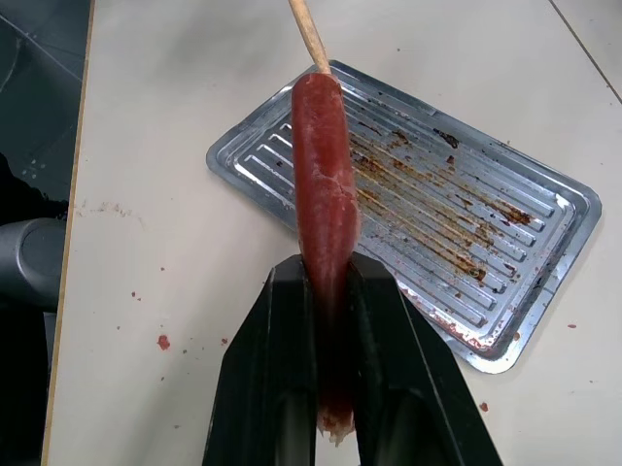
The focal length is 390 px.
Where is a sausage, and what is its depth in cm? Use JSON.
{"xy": [327, 209], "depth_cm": 8.8}
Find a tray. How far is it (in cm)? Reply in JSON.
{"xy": [478, 228], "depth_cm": 23.4}
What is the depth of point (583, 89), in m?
0.28
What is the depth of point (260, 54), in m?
0.31
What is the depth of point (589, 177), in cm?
24.6
